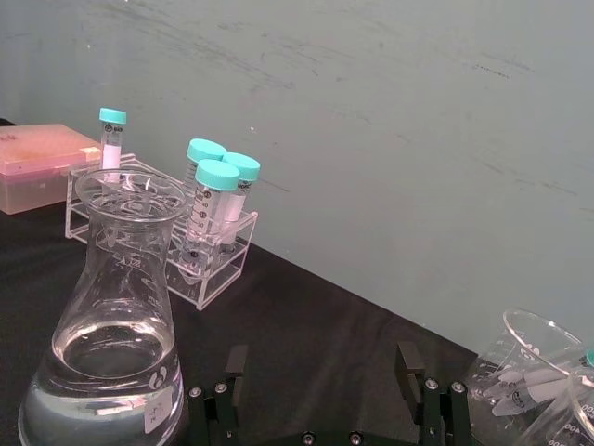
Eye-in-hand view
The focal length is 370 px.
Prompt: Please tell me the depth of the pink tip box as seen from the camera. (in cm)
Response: Depth: 35.3cm.

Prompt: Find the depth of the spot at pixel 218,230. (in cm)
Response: The camera is 30.6cm from the spot at pixel 218,230.

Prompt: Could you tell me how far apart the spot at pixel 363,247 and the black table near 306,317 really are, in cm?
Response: About 37.1cm.

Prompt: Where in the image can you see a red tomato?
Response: I don't see any red tomato in this image.

